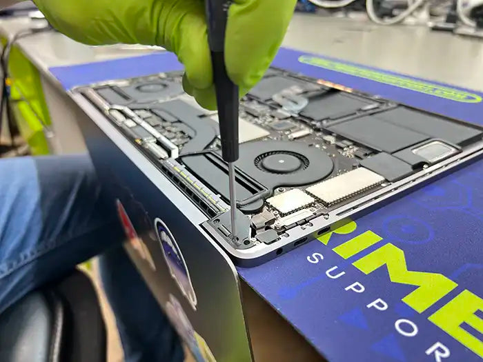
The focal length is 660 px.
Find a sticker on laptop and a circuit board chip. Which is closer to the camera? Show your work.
Sticker on laptop: at (175, 261), depth ≈ 38.1 cm
Circuit board chip: at (345, 185), depth ≈ 34.6 cm
Depths: 34.6 < 38.1
Answer: circuit board chip
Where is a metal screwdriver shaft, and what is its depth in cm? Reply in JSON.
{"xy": [232, 201], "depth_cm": 31.1}
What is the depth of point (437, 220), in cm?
33.6
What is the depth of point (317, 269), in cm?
30.5
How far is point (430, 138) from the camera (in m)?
0.40
